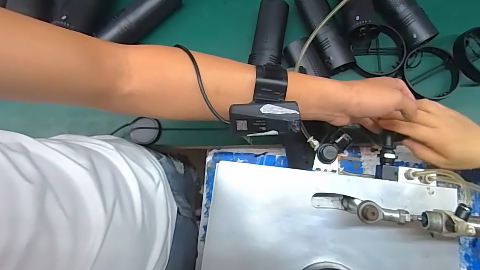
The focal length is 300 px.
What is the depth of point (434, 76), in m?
0.526
